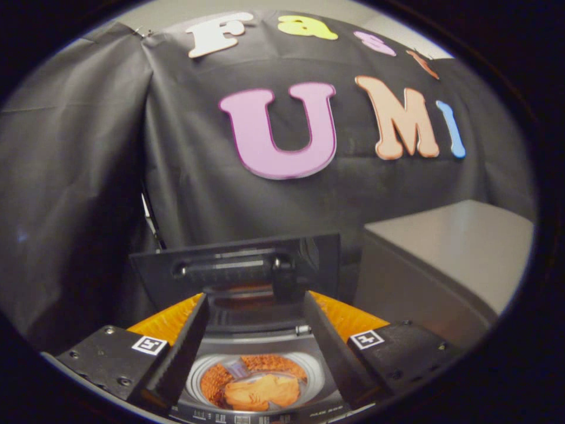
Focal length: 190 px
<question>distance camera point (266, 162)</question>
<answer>49.3 cm.</answer>
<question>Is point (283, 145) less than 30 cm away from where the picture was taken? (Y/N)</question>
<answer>N.</answer>
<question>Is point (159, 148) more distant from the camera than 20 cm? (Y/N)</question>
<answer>Y.</answer>
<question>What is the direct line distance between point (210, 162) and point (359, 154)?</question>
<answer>It comes to 40.9 cm.</answer>
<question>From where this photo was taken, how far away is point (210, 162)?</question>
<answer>Looks like 48.6 cm.</answer>
